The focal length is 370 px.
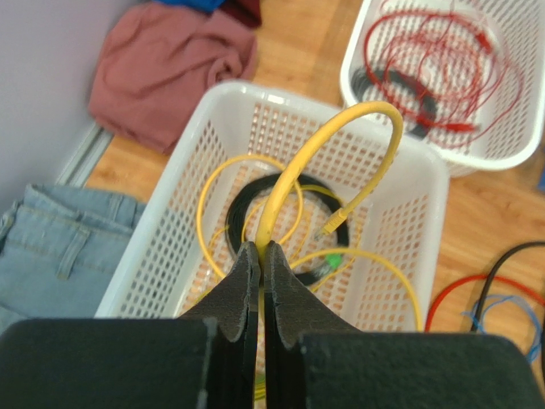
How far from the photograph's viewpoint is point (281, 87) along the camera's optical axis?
1.706 ft

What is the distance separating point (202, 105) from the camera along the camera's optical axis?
0.377 m

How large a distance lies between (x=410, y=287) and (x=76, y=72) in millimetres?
452

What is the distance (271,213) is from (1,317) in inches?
14.54

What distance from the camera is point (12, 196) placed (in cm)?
42.3

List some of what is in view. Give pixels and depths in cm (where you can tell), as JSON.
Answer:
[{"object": "yellow cable", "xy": [317, 140]}, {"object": "basket", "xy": [425, 170], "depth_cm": 38.4}]

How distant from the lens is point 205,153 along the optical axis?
1.304 feet

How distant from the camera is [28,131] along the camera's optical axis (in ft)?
1.341

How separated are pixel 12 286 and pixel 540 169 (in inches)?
26.03

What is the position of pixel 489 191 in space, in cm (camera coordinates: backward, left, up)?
(-48.9, -28.6, 1.8)

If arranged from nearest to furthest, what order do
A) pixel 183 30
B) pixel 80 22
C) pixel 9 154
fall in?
pixel 9 154 → pixel 80 22 → pixel 183 30

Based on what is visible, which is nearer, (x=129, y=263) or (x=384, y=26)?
(x=129, y=263)

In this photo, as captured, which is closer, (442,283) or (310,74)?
(442,283)

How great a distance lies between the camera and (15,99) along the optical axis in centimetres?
37.7

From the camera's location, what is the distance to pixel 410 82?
52.7cm

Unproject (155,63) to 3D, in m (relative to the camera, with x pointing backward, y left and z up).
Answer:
(-0.462, 0.148, 0.178)

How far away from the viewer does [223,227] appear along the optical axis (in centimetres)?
43.4

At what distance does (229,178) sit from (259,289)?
0.365 metres
